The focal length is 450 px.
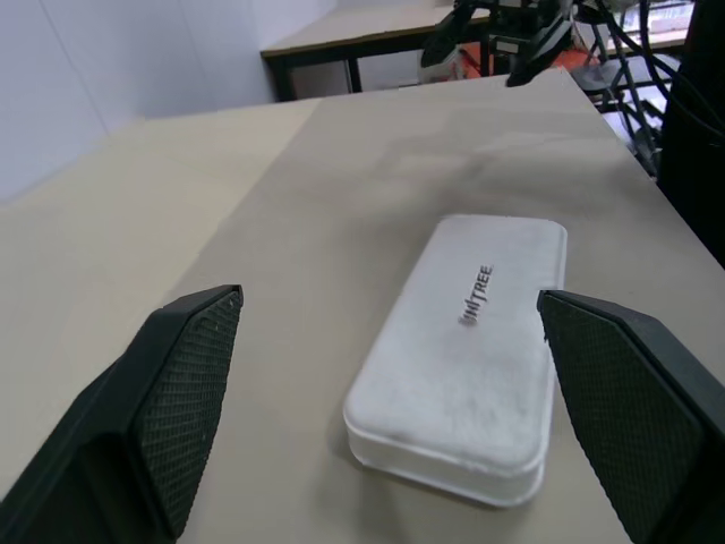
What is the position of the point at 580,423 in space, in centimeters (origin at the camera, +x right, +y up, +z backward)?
(4.2, -2.9, -8.4)

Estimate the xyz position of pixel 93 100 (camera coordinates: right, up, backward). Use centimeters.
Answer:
(-44.3, 28.9, -73.5)

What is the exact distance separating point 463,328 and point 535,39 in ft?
0.751

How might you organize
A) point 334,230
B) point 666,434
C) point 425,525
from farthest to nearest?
point 334,230 → point 425,525 → point 666,434

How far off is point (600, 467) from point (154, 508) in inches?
2.86

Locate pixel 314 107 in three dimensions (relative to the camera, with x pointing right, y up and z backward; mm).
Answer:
(-74, 274, -733)

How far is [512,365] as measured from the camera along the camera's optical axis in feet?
0.654

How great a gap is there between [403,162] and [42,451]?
45.8 centimetres

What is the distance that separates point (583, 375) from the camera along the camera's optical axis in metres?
0.083

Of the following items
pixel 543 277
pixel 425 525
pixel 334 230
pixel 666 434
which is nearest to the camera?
pixel 666 434

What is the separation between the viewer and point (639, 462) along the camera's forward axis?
0.219 feet

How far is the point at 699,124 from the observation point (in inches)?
14.95

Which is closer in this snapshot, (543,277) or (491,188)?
(543,277)

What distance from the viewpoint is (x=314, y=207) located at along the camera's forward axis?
0.424 meters

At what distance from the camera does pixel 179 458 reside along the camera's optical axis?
68mm

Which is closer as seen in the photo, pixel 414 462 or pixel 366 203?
pixel 414 462

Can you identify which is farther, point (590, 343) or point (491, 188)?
point (491, 188)

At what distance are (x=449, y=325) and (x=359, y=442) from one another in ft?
0.245

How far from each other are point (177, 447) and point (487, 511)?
147 mm

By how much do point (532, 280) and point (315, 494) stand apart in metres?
0.158

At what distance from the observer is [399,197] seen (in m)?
0.415

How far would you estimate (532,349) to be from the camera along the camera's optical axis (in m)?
0.205

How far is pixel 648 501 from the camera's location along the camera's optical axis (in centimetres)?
6.5
